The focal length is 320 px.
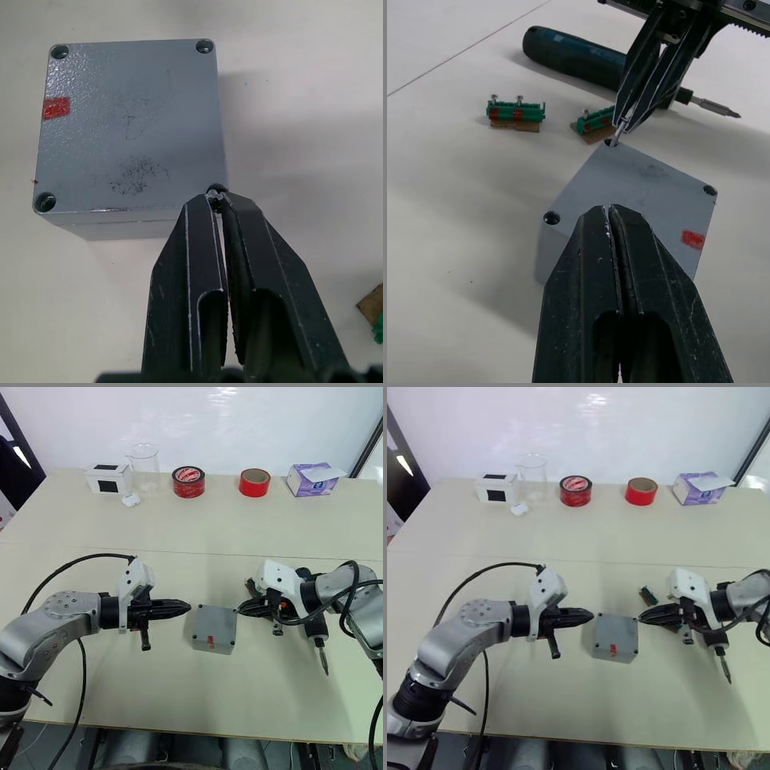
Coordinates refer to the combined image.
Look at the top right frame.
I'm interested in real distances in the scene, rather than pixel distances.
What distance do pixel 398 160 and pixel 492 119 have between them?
0.078 m

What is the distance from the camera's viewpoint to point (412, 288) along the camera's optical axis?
161 millimetres

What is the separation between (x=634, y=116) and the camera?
0.177 m

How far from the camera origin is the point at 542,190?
224mm

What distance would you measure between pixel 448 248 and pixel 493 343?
0.060m

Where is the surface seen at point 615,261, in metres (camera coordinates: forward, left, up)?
(0.068, -0.008, -0.015)

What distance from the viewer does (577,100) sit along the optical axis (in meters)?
0.306

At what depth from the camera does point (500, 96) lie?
0.288 meters

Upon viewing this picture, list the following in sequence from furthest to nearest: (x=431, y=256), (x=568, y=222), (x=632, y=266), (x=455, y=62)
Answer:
(x=455, y=62)
(x=431, y=256)
(x=568, y=222)
(x=632, y=266)

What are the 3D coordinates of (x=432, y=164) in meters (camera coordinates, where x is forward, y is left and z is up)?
(0.221, 0.103, 0.020)

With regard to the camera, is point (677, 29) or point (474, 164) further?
point (474, 164)

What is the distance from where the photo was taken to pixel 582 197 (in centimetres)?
15.6

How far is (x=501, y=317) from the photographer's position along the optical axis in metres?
0.161

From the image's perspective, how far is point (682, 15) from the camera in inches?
7.07

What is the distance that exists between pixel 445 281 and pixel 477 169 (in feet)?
0.283

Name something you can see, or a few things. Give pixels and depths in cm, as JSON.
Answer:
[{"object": "electric screwdriver", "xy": [585, 57], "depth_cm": 31.2}, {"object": "small screw", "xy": [615, 137], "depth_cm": 18.4}]

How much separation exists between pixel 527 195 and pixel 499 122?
78mm
